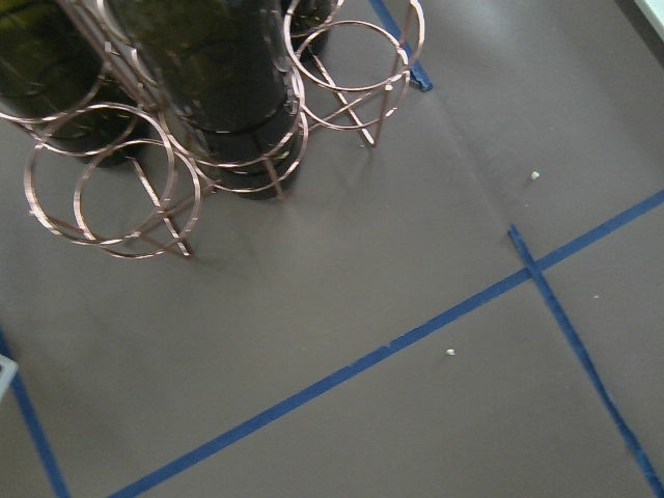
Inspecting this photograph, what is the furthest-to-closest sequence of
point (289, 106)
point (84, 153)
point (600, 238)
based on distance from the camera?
point (600, 238)
point (84, 153)
point (289, 106)

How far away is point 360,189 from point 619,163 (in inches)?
8.77

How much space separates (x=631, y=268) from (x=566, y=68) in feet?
0.592

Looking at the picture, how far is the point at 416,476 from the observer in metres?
0.370

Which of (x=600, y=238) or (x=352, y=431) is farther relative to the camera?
(x=600, y=238)

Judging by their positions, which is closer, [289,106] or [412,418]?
[289,106]

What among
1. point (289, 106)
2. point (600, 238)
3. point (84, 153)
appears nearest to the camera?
point (289, 106)

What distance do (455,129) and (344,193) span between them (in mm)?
111

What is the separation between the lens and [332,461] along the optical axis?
37.1 cm

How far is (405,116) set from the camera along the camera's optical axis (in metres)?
0.414

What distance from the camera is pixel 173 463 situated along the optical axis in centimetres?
36.8

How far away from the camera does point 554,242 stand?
399 millimetres

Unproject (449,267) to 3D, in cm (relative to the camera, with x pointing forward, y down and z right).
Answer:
(39.5, 1.2, 9.6)

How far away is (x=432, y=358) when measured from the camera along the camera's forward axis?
383 mm

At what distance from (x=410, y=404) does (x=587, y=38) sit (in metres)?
0.354

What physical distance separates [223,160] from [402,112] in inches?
6.89

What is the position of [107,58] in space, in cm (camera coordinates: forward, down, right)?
(30.2, -12.1, -14.1)

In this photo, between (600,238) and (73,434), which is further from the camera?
(600,238)

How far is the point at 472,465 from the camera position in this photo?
0.372 m

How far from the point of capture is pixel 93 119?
344 mm

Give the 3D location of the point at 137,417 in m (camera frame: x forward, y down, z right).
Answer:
(0.373, 0.128, -0.151)

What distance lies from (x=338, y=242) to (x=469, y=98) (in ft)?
0.558

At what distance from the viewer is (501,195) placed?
404 millimetres
